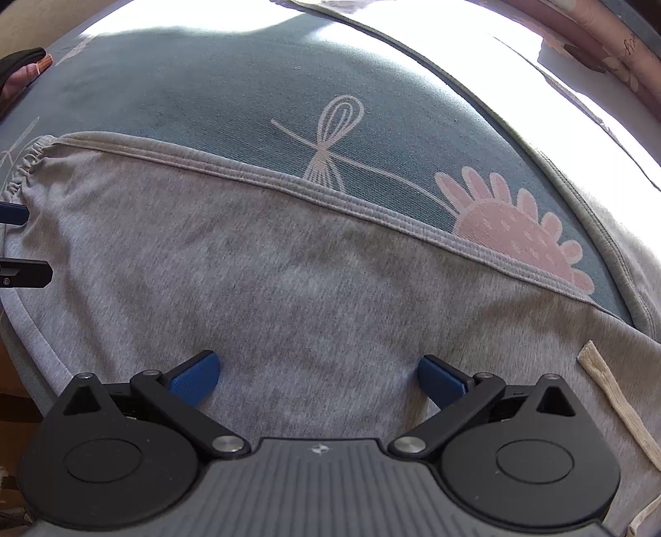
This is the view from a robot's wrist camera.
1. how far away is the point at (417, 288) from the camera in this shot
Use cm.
15.5cm.
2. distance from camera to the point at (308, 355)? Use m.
That's 0.146m.
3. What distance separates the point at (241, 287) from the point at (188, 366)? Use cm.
Roughly 5.7cm.
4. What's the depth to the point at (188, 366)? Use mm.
About 108mm from the camera.
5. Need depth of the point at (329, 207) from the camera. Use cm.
It's roughly 16.8cm from the lens.
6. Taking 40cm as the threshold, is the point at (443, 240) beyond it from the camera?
No.
